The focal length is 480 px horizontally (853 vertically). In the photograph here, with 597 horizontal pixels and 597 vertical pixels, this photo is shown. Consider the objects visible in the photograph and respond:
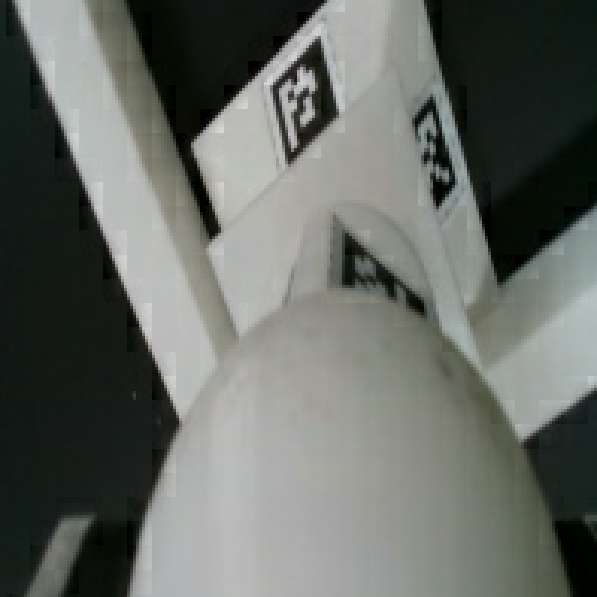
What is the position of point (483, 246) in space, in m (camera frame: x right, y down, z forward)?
(0.068, -0.011, 0.176)

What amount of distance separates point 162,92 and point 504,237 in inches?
5.32

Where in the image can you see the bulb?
[337, 465]

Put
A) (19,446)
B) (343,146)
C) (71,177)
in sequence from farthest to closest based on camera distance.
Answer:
(19,446), (71,177), (343,146)

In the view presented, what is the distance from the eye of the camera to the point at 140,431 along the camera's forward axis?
0.213m

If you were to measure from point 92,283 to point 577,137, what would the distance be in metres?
0.192

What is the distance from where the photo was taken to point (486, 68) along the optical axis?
0.173m

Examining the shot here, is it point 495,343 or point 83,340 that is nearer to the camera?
point 495,343

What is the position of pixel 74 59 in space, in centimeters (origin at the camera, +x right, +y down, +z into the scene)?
(-7.1, -4.3, 15.2)

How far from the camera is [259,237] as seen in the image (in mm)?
127

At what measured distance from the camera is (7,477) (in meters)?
0.224

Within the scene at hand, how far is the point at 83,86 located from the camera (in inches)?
6.05

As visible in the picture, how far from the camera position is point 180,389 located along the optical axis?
0.170 meters

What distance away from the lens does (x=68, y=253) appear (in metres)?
0.199

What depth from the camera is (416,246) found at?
12.3 cm

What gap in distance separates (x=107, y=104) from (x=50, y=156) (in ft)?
0.175

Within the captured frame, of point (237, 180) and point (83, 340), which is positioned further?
point (83, 340)

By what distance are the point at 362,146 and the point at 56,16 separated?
0.330 feet
